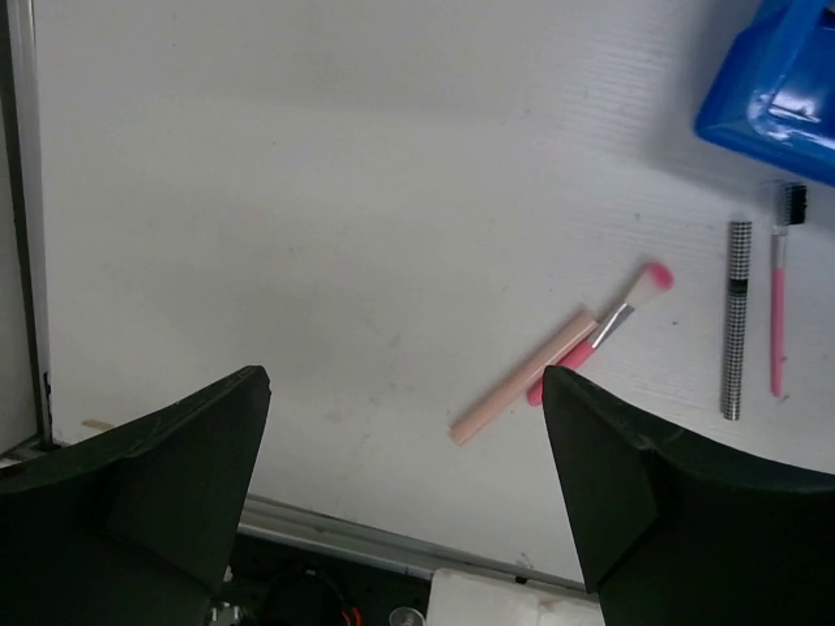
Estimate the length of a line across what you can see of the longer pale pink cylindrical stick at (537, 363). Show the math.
Real size ~ 13.1 cm
Edges: (453, 440), (591, 316)
Size in pixels = sqrt((591 - 453)**2 + (440 - 316)**2) = 186 px
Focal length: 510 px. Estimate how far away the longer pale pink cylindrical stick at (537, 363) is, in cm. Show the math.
Distance = focal length * real size / size in pixels = 510 * 13.1 / 186 = 35.9 cm
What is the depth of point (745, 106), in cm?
21.9
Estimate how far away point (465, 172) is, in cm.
32.3
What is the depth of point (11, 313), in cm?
45.3
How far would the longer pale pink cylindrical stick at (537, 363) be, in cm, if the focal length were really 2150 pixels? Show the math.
Distance = focal length * real size / size in pixels = 2150 * 13.1 / 186 = 151.4 cm
